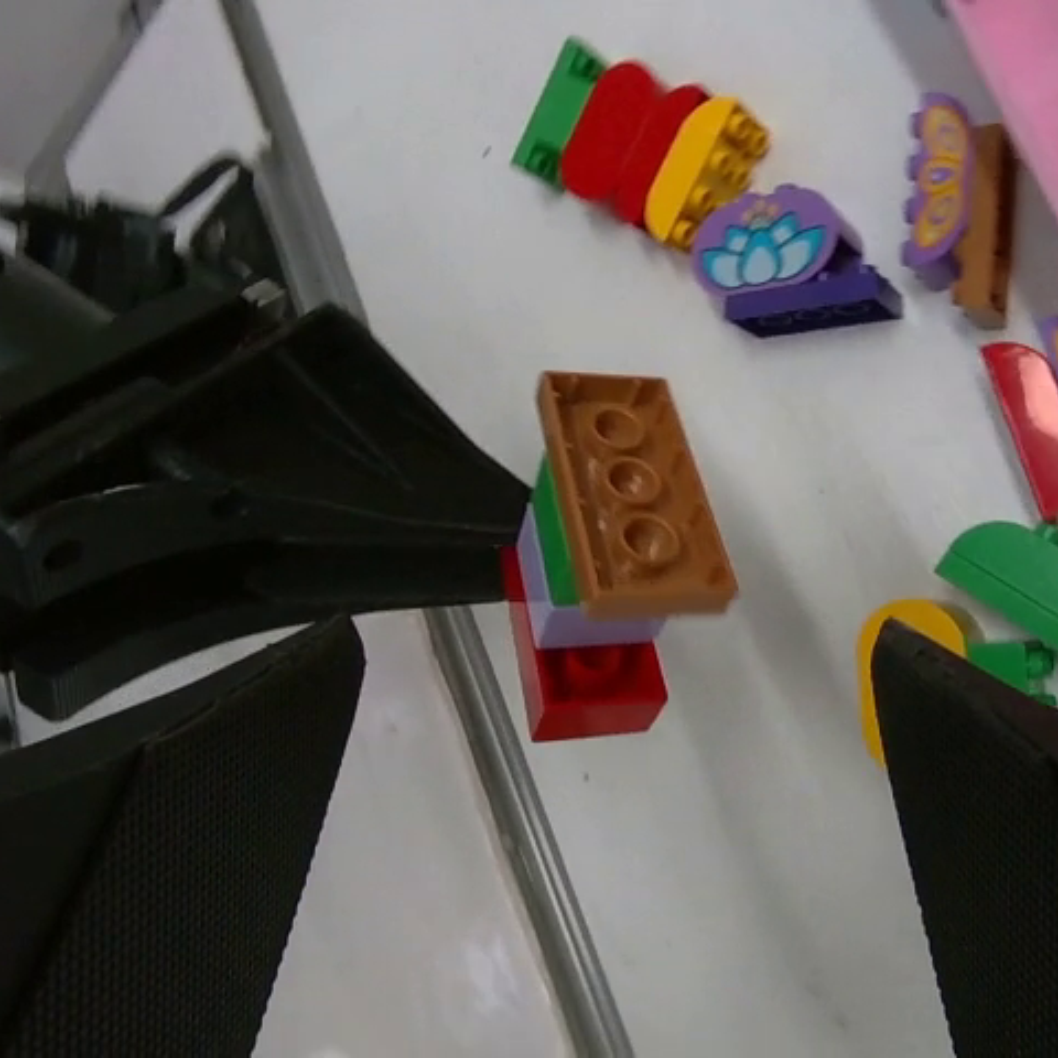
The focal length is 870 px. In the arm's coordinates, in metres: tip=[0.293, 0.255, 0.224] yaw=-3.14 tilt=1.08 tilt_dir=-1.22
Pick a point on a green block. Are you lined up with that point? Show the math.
Green block: at (578, 67)
Going straight down, the gripper lands at: (937, 631)
Offset right in the image ≈ -0.149 m
Offset up in the image ≈ 0.259 m
Image right, in the arm's axes = (cos(yaw), sin(yaw)) = (cos(-3.14), sin(-3.14)) = (-1.000, -0.002)
Image up, in the arm's axes = (-sin(yaw), cos(yaw)) = (0.002, -1.000)
Move = offset right × image right + offset up × image up = -0.149 × (-1.000, -0.002) + 0.259 × (0.002, -1.000) = (0.150, -0.259) m
Target = tip + move = (0.293, 0.255) + (0.150, -0.259) = (0.443, -0.004) m
Distance to move = √(0.150² + (-0.259)²) = 0.299 m
Lined up (within 0.02 m)? 0.299 ≥ 0.02, so no
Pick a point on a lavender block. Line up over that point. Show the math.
Lavender block: at (849, 298)
Going straight down, the gripper lands at: (937, 631)
Offset right in the image ≈ -0.021 m
Offset up in the image ≈ 0.123 m
Image right, in the arm's axes = (cos(yaw), sin(yaw)) = (cos(-3.14), sin(-3.14)) = (-1.000, -0.002)
Image up, in the arm's axes = (-sin(yaw), cos(yaw)) = (0.002, -1.000)
Move = offset right × image right + offset up × image up = -0.021 × (-1.000, -0.002) + 0.123 × (0.002, -1.000) = (0.021, -0.123) m
Target = tip + move = (0.293, 0.255) + (0.021, -0.123) = (0.314, 0.132) m
Distance to move = √(0.021² + (-0.123)²) = 0.125 m
Lined up before the move (within 0.02 m)? 0.125 ≥ 0.02, so no
